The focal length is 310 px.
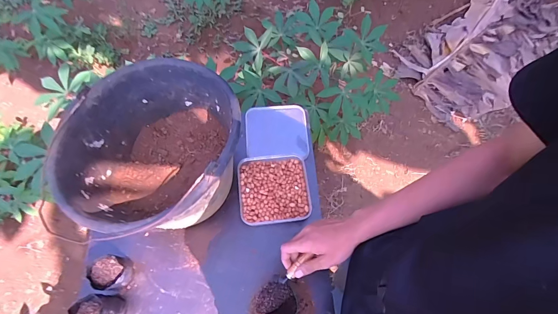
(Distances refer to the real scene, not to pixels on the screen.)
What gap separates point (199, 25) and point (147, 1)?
40.0 cm

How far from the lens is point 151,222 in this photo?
45.3 centimetres

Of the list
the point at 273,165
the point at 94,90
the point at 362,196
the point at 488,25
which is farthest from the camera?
the point at 488,25

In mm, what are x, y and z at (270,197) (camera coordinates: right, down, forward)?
(-18, 88, 674)

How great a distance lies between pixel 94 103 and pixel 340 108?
3.003ft

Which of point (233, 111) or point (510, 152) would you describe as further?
point (233, 111)

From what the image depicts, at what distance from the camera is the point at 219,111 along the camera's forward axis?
63.0cm

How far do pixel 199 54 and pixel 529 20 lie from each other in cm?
220.9

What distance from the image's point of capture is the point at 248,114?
0.765m

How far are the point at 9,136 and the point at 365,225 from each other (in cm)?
131.8

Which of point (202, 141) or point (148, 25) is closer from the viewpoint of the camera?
point (202, 141)

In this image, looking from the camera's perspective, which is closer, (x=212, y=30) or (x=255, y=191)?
(x=255, y=191)

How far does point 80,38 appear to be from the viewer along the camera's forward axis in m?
1.525

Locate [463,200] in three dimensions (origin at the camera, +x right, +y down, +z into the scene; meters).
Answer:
(0.251, 0.059, 0.422)

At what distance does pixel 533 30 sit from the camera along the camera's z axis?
2062 mm

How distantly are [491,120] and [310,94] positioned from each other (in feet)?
4.024

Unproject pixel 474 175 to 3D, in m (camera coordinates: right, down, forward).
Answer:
(0.259, 0.024, 0.409)

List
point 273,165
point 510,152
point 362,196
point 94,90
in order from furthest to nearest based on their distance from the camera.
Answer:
point 362,196
point 273,165
point 94,90
point 510,152

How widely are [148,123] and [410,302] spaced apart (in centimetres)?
60.0

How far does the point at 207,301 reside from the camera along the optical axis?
615 mm

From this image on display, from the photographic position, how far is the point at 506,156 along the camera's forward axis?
37.7cm

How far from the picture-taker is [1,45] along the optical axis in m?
1.330

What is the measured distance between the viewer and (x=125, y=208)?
599 mm
